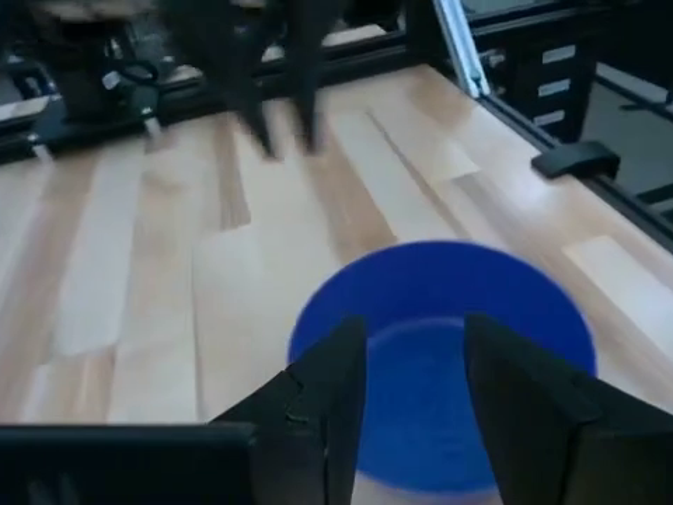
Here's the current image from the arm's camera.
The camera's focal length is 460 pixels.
[request] The point at (588, 415) is it farther from camera than the point at (70, 240)?
[reply] no
[request] How far from the camera would you say the point at (670, 100) is in millimetres? Roughly is fine. Digits only.
[reply] 2114
[request] Are the camera and the point at (626, 42) separated by more than 1700 millimeters?
[reply] yes
[request] If I'm looking through this camera, how far away is the point at (63, 460) in millimetres? Roughly is fine. Digits only.
[reply] 37
[request] Give the depth of the point at (170, 389) relative to the camera. In millimetres, please. Roughly is fine. Digits only.
[reply] 250
[request] please estimate depth for the point at (262, 333)
In millimetres, please. Roughly is fine. Digits only.
[reply] 269
[request] In the actual world, the point at (588, 415) is how far from the point at (626, 42) in millimetres? Roughly is fine. Digits only.
[reply] 2990
[request] what is distance between the point at (170, 389) and the point at (63, 460)
In millimetres, please. Roughly is fine. Digits only.
[reply] 230
